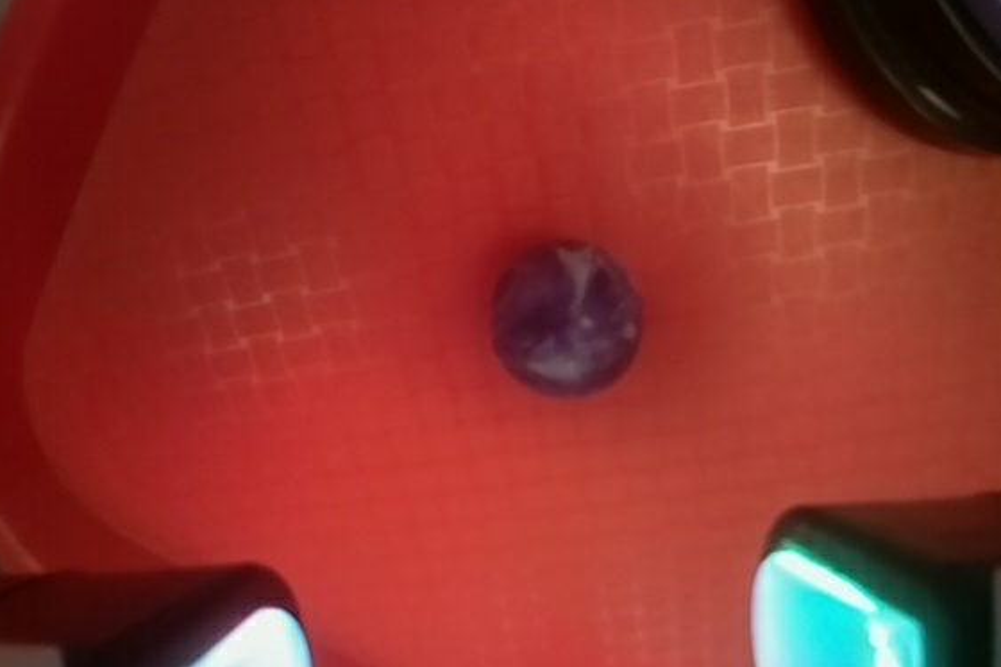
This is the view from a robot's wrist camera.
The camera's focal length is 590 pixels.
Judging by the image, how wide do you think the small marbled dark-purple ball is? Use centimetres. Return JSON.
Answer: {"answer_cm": 2.5}
